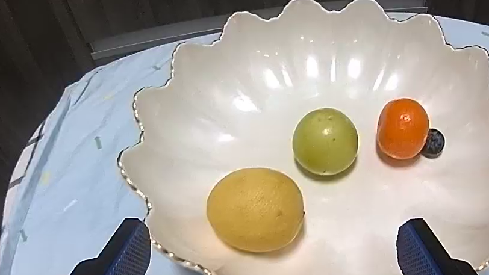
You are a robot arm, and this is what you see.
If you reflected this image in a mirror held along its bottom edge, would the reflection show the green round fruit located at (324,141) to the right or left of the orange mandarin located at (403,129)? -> left
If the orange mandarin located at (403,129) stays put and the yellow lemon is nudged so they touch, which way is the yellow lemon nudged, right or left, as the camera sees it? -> right
